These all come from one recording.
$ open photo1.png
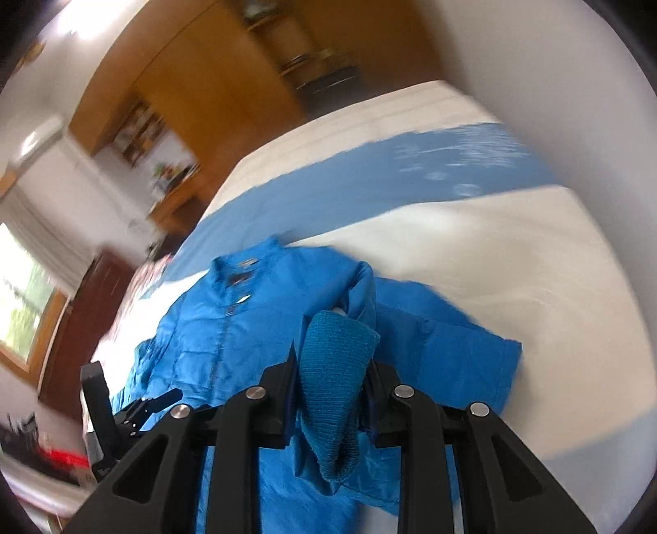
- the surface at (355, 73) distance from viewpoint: 4 feet.
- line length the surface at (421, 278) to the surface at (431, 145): 1 foot.
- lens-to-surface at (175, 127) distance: 5 feet.
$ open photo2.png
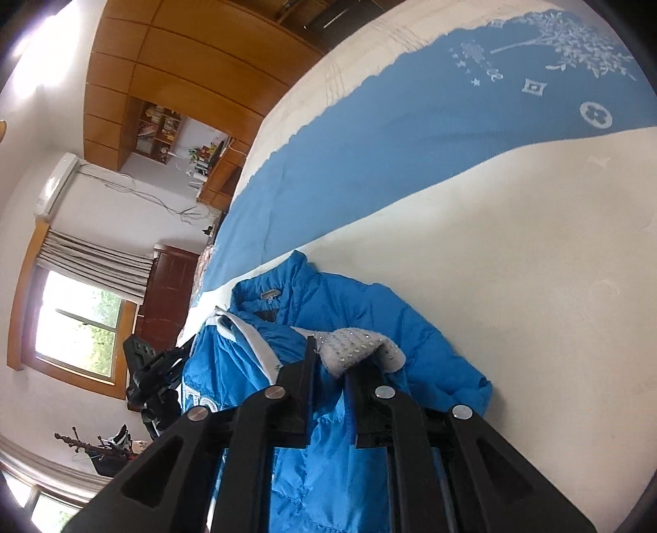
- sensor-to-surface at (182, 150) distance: 8 feet.
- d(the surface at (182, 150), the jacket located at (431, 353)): 11 feet.
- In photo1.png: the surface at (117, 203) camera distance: 7 feet.
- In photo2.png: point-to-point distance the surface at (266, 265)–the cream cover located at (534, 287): 1 foot.
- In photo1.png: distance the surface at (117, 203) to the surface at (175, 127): 4 feet.
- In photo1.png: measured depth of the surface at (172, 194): 7 feet.
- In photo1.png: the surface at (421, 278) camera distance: 1 foot.
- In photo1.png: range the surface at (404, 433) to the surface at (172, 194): 10 feet.
